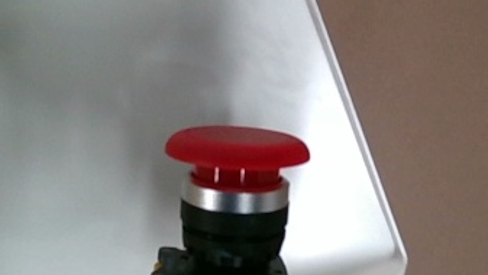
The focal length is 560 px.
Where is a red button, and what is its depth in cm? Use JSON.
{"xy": [236, 158], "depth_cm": 14.4}
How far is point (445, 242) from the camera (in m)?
0.40
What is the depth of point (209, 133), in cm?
15.9
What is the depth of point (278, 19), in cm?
23.2
